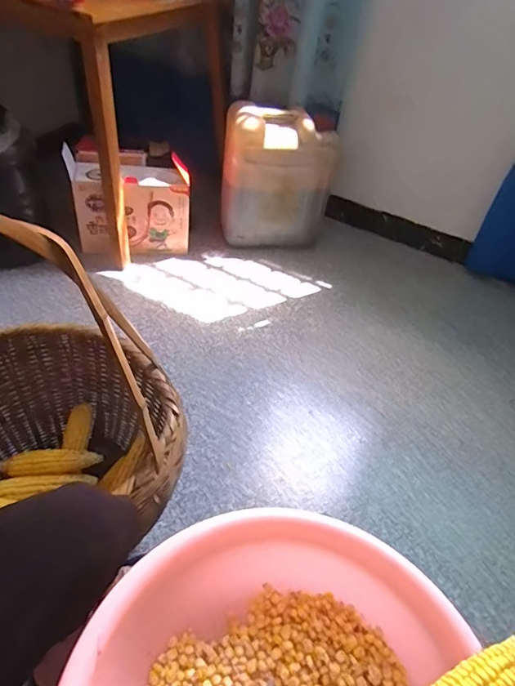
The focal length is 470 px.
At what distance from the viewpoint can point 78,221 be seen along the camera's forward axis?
1.386 m

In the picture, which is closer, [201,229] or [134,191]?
[134,191]

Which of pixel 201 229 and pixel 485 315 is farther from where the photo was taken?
pixel 201 229

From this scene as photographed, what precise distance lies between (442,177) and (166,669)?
1646 millimetres

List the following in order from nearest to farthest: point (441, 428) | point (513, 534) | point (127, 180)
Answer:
point (513, 534) < point (441, 428) < point (127, 180)

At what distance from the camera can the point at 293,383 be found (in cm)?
118.9

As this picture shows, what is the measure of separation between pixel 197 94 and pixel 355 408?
4.198 feet

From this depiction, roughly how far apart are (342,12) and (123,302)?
1.103 meters

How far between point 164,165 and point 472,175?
1.012 metres

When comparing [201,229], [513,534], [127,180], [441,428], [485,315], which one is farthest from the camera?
[201,229]

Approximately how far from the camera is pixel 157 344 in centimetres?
121.8

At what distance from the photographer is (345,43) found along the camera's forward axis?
1.500 metres

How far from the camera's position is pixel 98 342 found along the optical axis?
0.871 metres

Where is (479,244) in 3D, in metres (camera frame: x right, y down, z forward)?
(0.731, -0.324, 1.559)

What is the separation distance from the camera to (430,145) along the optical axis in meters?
1.610

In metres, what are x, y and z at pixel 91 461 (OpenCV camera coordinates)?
(-0.287, 0.205, 0.820)

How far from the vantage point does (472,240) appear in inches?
61.80

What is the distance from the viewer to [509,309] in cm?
149.5

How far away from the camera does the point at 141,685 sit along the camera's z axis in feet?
1.323

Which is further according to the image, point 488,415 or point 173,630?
point 488,415

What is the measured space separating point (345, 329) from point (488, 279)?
0.608 meters

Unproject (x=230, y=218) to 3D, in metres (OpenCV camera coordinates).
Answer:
(-0.087, -0.396, 1.504)

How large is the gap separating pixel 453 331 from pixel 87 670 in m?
1.327
